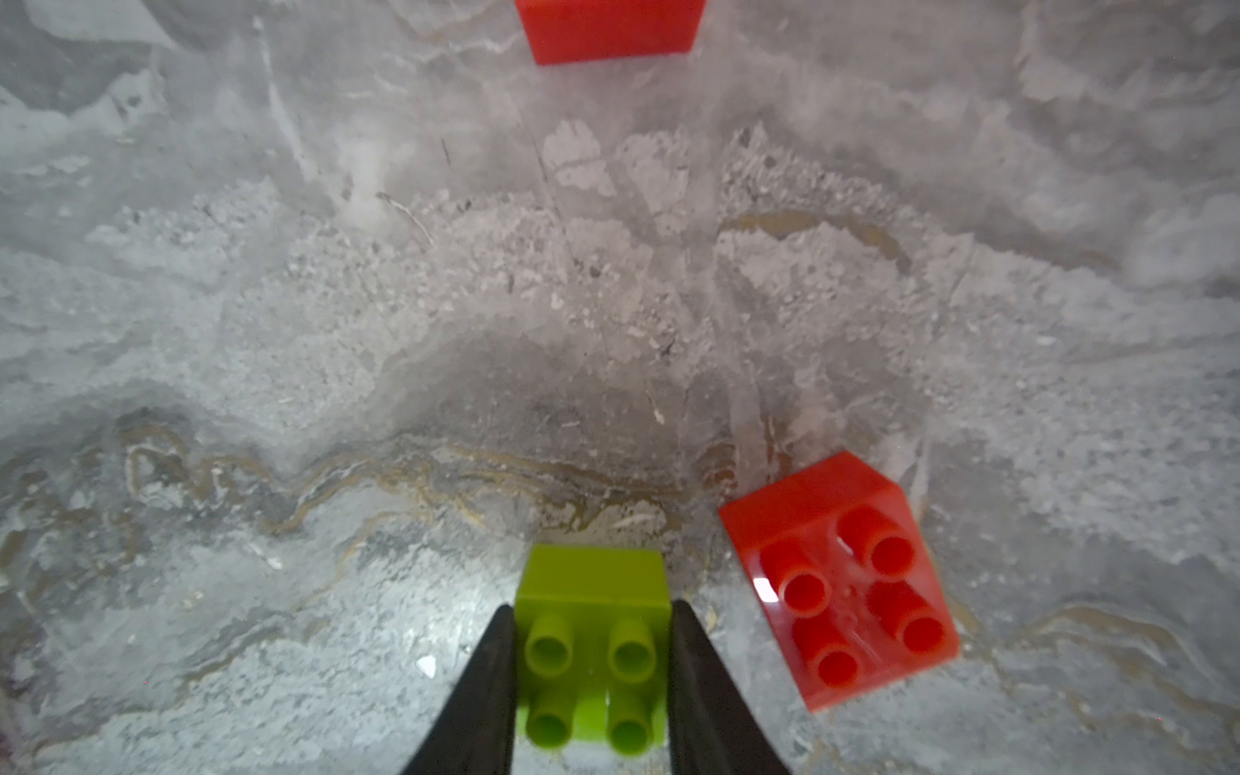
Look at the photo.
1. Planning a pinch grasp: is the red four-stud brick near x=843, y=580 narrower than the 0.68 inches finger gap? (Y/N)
N
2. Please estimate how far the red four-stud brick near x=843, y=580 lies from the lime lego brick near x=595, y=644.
about 2.0 inches
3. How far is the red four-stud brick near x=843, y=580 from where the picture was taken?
about 3.3 inches
